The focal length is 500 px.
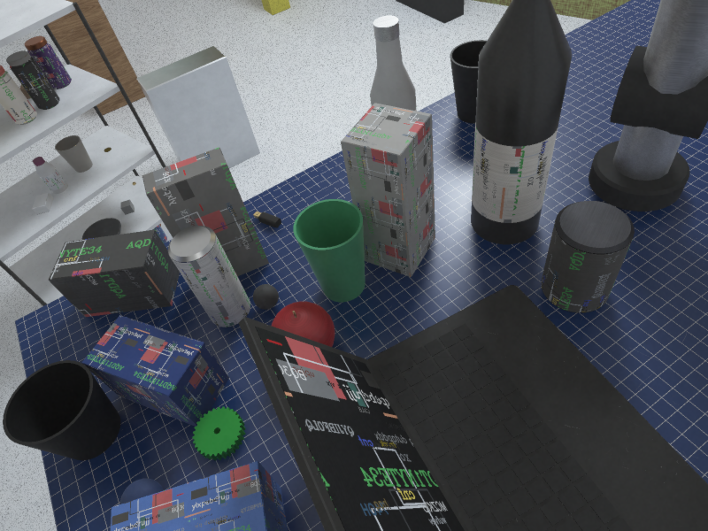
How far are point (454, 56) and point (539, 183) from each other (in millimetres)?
312

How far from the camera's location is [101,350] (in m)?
0.53

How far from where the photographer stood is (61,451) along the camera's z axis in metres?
0.50

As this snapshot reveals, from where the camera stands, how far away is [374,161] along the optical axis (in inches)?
20.07

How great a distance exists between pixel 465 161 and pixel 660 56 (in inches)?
11.46

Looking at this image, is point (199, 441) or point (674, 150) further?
point (674, 150)

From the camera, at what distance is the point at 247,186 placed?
2.24 m

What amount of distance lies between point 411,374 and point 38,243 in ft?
7.26

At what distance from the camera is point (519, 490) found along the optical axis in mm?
446

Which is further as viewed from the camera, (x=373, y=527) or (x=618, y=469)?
(x=618, y=469)

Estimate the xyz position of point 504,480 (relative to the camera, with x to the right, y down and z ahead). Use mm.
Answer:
(136, 195, 452)

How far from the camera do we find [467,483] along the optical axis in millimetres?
455

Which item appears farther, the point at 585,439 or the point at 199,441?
the point at 199,441

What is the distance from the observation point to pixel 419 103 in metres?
2.46

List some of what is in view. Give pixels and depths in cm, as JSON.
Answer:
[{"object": "box", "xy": [157, 369], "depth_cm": 50.2}, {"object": "can", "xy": [585, 255], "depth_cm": 49.0}]

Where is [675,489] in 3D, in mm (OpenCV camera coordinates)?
(276, 193, 429)

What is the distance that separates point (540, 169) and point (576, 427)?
0.897 feet

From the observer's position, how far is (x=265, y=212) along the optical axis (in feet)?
2.40
